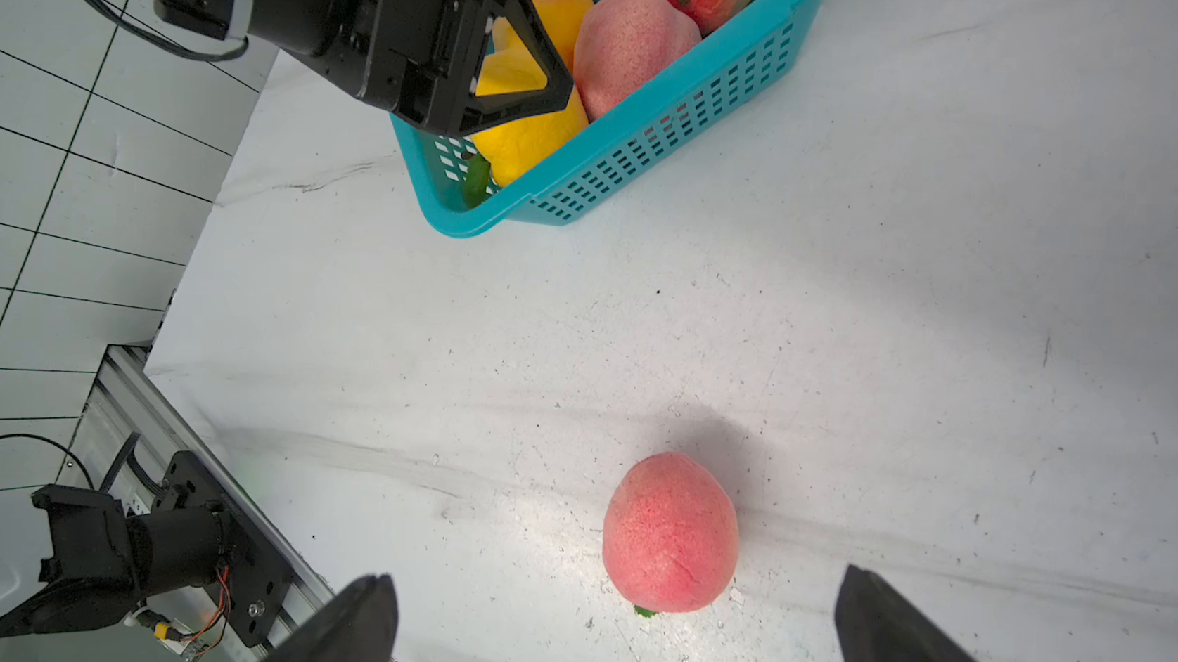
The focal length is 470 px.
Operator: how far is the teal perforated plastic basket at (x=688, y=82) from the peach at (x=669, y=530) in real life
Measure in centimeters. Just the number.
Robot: 19.6
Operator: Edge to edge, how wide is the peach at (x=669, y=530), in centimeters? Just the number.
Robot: 6.8
